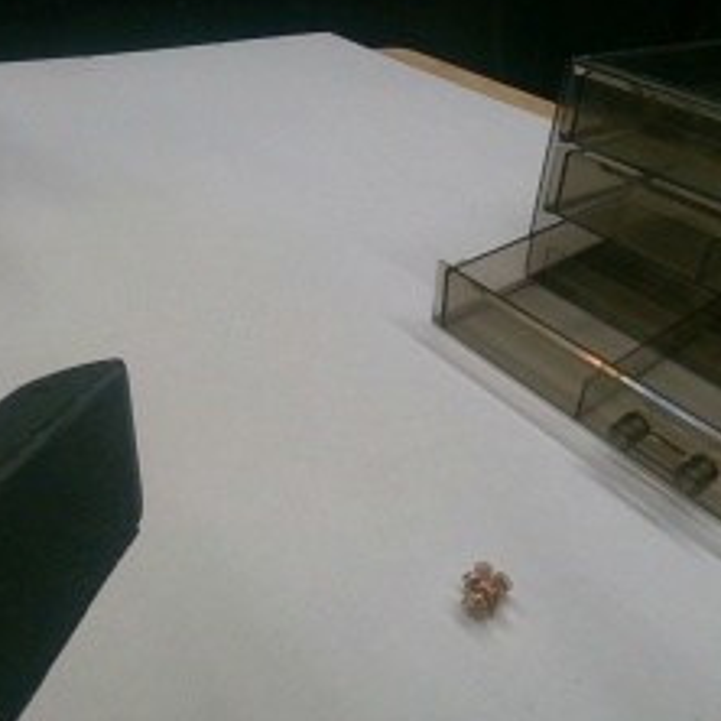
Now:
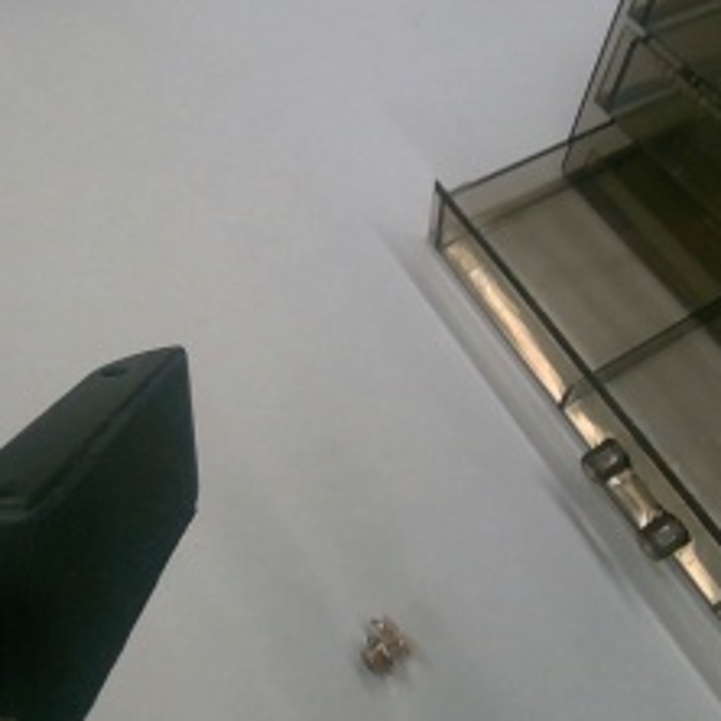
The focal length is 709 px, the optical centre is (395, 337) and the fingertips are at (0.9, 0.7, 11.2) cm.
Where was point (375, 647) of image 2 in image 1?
[476, 588]
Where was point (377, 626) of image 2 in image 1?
[471, 575]
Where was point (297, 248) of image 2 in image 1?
[324, 333]
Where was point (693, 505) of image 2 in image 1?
[718, 431]
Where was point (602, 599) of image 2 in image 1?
[661, 547]
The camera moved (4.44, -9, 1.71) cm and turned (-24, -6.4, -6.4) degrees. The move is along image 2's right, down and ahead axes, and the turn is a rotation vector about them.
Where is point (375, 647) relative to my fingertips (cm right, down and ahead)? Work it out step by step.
Same point in image 1: (476, 588)
Lens distortion: small
With the camera's turn undone = (476, 588) rotated by (24, 6.4, 6.4) degrees = (540, 294)
Disparity in y = 294 - 647 = -353 px
Pixels from centre = 294 - 337 = -43 px
Depth = (focal length * move down - pixels from centre * move ahead) / disparity = (709 * (-9) - (-43) * 1.71) / (-353) = (-6381 - (-73.53)) / (-353) = -6307.47 / (-353) = 17.9 cm
Right of the camera = (x - centre x) * depth / focal length = (375 - 395) * 17.9 / 709 = -0.5 cm
Down from the camera = (y - centre y) * depth / focal length = (647 - 337) * 17.9 / 709 = 7.8 cm
Offset = (right, down, depth) - fingertips = (-0.5, 7.8, 17.9) - (0.9, 0.7, 11.2) = (-1.4, 7.1, 6.7) cm
If I closed now, would that point be between the fingertips? no
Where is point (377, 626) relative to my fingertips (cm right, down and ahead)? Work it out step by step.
Same point in image 1: (471, 575)
Lens distortion: small
With the camera's turn undone = (471, 575) rotated by (24, 6.4, 6.4) degrees = (538, 282)
Disparity in y = 282 - 626 = -344 px
Pixels from centre = 282 - 337 = -55 px
Depth = (focal length * move down - pixels from centre * move ahead) / disparity = (709 * (-9) - (-55) * 1.71) / (-344) = (-6381 - (-94.05)) / (-344) = -6286.95 / (-344) = 18.3 cm
Right of the camera = (x - centre x) * depth / focal length = (377 - 395) * 18.3 / 709 = -0.5 cm
Down from the camera = (y - centre y) * depth / focal length = (626 - 337) * 18.3 / 709 = 7.5 cm
Offset = (right, down, depth) - fingertips = (-0.5, 7.5, 18.3) - (0.9, 0.7, 11.2) = (-1.4, 6.8, 7.1) cm
If I closed now, would that point be between the fingertips? no
